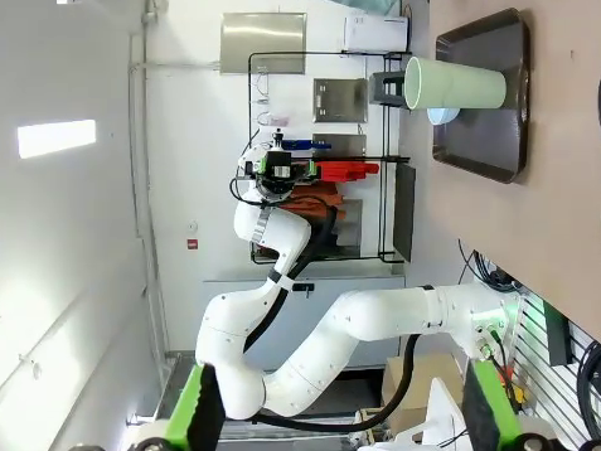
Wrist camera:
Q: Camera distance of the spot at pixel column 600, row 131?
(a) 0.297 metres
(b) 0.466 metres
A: b
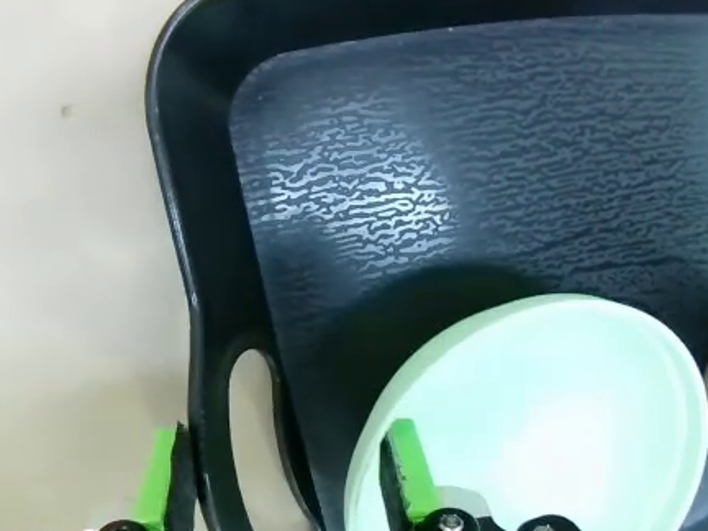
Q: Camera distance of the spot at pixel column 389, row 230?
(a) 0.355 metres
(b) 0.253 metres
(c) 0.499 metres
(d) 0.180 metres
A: d
